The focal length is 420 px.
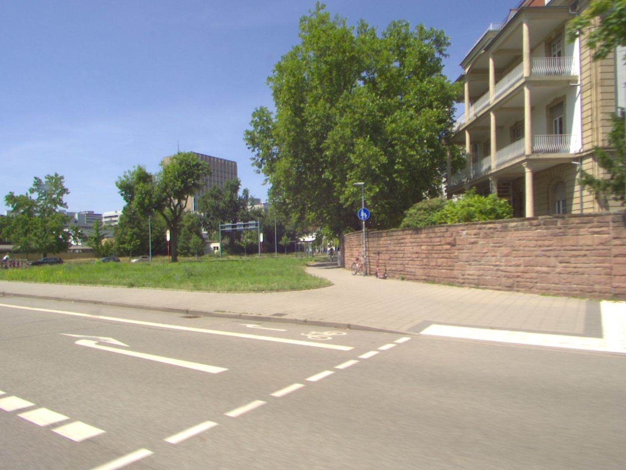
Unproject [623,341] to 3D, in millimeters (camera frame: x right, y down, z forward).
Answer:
(5290, 1743, 7232)

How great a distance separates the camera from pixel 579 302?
11.3 m

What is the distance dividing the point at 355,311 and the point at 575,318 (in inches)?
190

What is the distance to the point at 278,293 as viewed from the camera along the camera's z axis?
1460cm

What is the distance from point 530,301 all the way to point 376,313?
4.76m

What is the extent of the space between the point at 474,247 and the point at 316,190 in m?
16.3

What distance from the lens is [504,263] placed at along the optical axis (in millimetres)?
13862

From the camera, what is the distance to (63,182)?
2873 inches

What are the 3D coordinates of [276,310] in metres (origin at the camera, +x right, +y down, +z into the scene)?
(-0.95, 1.90, 11.05)

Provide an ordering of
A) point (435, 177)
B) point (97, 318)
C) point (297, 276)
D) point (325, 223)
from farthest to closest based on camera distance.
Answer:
point (435, 177), point (325, 223), point (297, 276), point (97, 318)

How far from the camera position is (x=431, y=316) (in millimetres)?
9829

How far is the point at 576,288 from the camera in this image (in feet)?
39.5

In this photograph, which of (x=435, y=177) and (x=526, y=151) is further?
(x=435, y=177)

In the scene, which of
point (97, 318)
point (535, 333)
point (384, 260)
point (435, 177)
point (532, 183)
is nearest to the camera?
point (535, 333)

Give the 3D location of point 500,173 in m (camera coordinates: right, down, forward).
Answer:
(12.24, -3.83, 27.95)

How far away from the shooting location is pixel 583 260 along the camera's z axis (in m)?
11.9

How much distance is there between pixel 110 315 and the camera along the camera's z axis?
11209mm

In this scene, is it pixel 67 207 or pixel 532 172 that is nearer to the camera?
pixel 532 172

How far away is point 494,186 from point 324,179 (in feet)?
42.1

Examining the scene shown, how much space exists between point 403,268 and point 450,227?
3.47m

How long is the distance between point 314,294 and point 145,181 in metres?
33.8

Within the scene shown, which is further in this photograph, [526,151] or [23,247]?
[23,247]

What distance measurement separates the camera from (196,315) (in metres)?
11.4
